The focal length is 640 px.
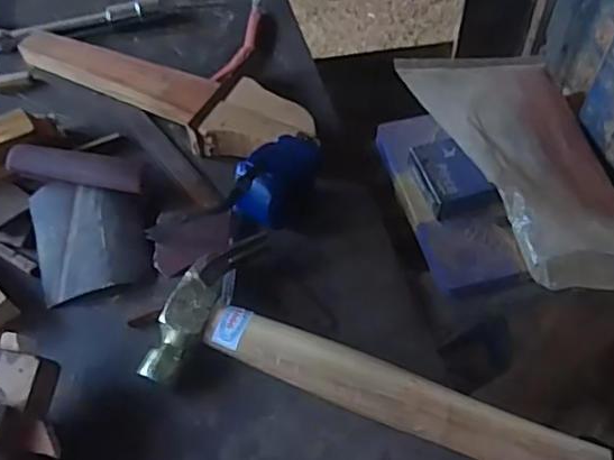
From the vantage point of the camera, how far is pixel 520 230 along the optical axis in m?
0.402

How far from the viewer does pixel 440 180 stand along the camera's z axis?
48.6 cm

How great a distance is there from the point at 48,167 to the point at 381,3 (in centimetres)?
172.4

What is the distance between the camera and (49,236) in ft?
1.591

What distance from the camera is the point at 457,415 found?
392mm

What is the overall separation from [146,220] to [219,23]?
10.68 inches

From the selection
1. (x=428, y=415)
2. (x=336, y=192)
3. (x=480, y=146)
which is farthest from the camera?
(x=336, y=192)

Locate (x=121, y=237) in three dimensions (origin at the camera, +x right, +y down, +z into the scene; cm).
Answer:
(-13.8, 0.5, 47.9)

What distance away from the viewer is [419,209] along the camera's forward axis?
50.2 cm

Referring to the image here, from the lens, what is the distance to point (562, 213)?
417 millimetres

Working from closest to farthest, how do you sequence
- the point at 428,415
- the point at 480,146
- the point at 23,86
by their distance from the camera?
1. the point at 428,415
2. the point at 480,146
3. the point at 23,86

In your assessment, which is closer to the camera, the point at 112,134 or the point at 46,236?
the point at 46,236

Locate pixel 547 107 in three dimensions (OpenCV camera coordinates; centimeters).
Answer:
(20.4, -10.4, 53.6)

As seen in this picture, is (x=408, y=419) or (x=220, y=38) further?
(x=220, y=38)

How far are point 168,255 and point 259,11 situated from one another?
0.306 m

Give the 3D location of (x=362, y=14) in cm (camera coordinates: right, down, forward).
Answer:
(17.1, -67.1, 197.7)

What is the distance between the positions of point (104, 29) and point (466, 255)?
1.393 feet

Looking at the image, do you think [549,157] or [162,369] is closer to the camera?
[162,369]

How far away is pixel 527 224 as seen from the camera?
1.314 feet

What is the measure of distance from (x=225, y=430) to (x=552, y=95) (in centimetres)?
39.0

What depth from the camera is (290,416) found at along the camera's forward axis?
412mm

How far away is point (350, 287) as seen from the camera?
470 mm

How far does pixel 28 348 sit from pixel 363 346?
8.45 inches
